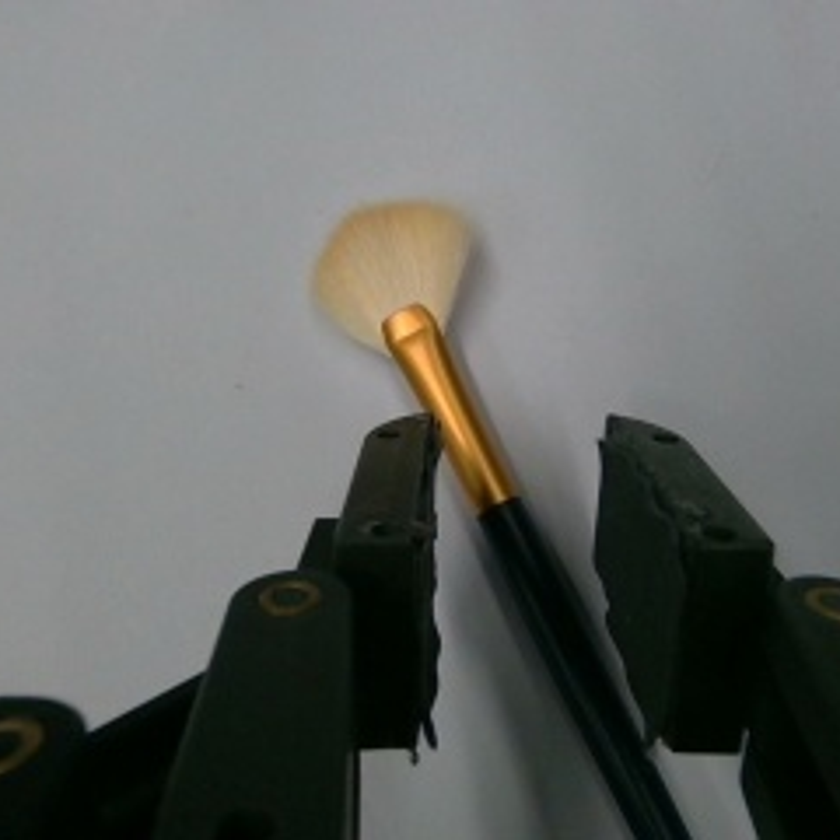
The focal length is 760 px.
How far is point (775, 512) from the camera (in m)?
0.12
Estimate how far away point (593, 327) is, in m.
0.13
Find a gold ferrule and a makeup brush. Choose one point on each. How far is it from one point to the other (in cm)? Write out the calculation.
Gold ferrule: pixel (411, 330), depth ~ 12.3 cm
Makeup brush: pixel (390, 267), depth ~ 12.4 cm
Gap across the image ~ 1.1 cm
Depth gap = 12.4 - 12.3 = 0.1 cm
Distance = sqrt(gap across the image**2 + depth gap**2) = sqrt(1.1**2 + 0.1**2) = 1.1 cm
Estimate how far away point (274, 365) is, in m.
0.13
